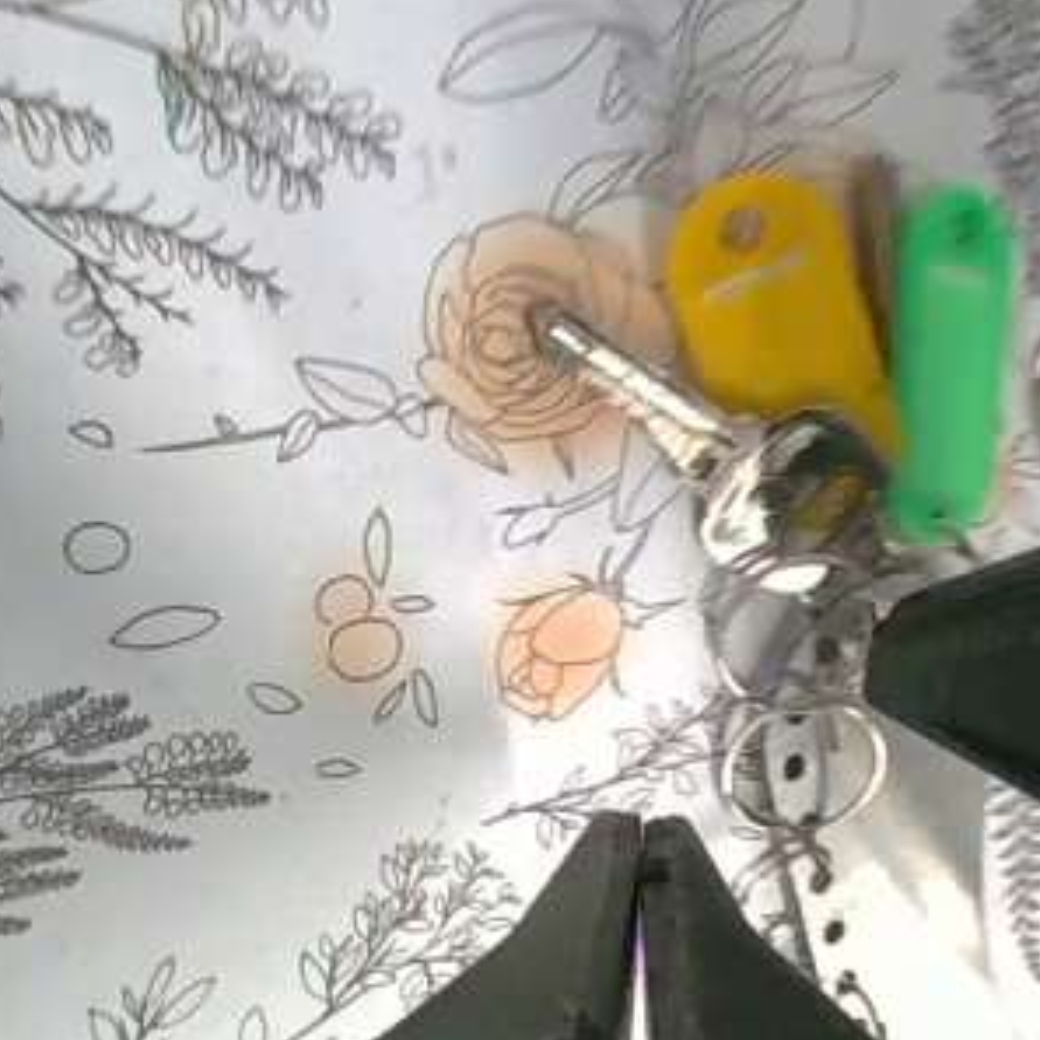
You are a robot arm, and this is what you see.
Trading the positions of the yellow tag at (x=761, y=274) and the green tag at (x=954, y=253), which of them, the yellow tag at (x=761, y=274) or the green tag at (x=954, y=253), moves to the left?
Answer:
the green tag
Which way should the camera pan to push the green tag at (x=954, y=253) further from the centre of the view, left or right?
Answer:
left
